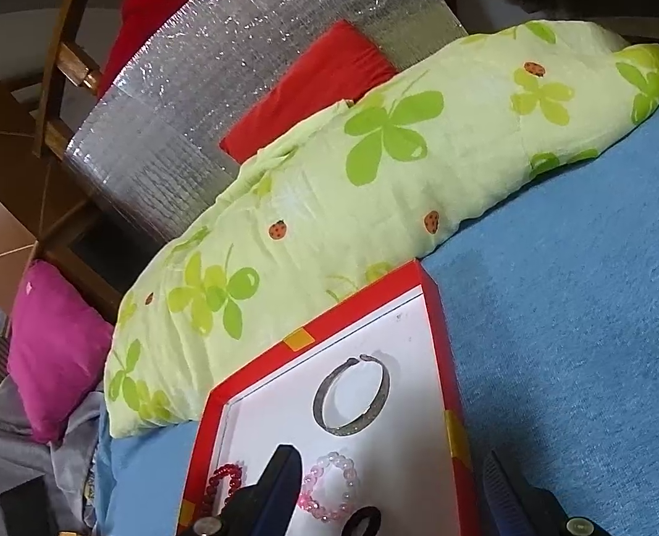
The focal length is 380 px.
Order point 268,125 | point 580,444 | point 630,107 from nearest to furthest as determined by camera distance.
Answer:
1. point 580,444
2. point 630,107
3. point 268,125

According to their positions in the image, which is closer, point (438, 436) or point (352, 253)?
point (438, 436)

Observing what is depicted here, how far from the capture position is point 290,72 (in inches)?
30.80

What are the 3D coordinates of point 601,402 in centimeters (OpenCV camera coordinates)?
(13.0, 5.9, 13.9)

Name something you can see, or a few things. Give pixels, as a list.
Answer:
- pink cushion (54, 348)

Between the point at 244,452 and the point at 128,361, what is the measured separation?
25.6cm

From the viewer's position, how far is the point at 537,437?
15.0 cm

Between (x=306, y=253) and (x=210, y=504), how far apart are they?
0.25 m

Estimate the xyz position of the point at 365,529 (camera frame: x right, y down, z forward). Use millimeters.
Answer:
(16, 140, 169)

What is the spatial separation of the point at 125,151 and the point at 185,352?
0.76 m

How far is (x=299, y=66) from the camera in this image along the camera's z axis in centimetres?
77.1

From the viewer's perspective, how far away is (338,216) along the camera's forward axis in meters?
0.32

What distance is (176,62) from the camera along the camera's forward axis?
0.78 meters

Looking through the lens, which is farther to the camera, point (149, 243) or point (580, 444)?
point (149, 243)

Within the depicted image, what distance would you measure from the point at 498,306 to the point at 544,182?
14.3 cm

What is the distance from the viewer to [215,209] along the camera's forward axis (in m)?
0.72

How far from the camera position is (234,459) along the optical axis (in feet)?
1.01

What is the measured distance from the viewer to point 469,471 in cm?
14.4
